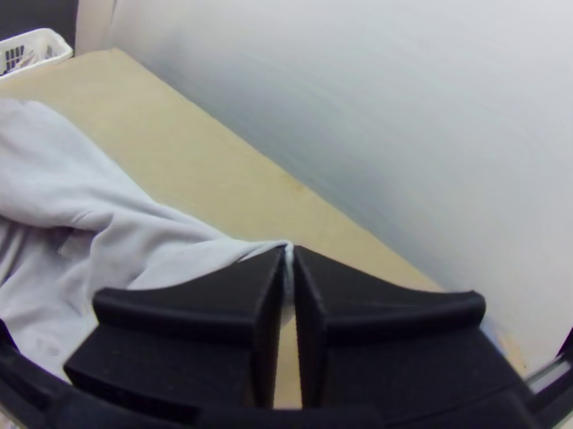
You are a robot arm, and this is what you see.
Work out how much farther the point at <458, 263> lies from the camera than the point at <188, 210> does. It's 162 millimetres farther away.
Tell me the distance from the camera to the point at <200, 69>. Approximately 568 millimetres.
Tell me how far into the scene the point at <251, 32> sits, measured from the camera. Somewhere near 459 millimetres.
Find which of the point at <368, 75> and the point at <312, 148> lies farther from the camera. The point at <312, 148>, by depth.
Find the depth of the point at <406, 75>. Roughly 366 millimetres from the viewpoint.
